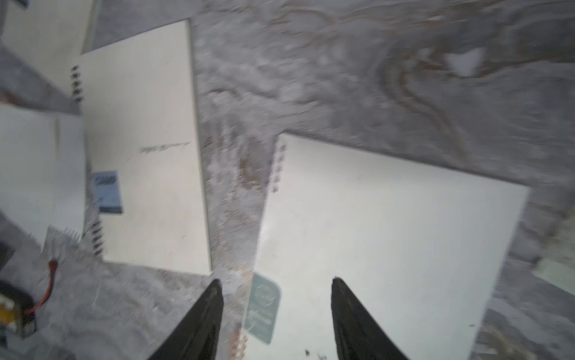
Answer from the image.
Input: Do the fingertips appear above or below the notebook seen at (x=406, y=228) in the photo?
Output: below
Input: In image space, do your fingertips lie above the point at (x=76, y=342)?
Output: yes
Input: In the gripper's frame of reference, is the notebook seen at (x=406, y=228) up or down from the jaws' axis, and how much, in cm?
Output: down 2.5 cm
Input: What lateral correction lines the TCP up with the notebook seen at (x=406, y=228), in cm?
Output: right 10.7 cm
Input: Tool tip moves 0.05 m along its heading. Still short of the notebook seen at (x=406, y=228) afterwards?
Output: yes
